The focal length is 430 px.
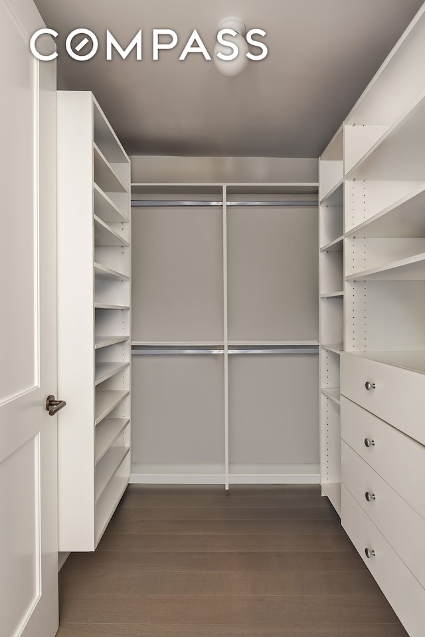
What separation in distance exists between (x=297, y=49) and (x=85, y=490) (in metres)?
2.20

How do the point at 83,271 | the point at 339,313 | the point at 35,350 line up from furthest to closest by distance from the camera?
1. the point at 339,313
2. the point at 83,271
3. the point at 35,350

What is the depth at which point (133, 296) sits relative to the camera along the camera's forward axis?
3.19m

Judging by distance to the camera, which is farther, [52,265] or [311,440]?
[311,440]

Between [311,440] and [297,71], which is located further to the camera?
[311,440]

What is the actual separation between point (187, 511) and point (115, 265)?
1.65m

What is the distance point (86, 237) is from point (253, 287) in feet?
5.17

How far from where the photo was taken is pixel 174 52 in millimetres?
2033

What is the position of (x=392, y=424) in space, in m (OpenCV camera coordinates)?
(0.64, 0.38, 1.54)

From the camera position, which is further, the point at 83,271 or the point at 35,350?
the point at 83,271

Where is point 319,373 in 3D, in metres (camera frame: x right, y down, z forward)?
(0.77, 0.39, 3.12)

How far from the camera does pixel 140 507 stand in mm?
2768

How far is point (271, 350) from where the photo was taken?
3.15 meters

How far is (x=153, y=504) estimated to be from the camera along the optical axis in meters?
2.82

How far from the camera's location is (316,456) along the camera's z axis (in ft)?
10.3

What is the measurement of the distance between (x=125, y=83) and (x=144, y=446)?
2340mm

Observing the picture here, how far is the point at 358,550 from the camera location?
6.19 feet

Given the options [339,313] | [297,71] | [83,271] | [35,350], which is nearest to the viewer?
[35,350]

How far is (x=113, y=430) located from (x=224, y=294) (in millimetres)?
1136

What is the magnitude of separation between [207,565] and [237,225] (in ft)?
7.12

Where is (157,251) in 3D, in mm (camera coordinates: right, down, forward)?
(-400, -488, 3176)

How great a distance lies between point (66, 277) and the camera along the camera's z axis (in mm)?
1843

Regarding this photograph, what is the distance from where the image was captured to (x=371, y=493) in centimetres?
173
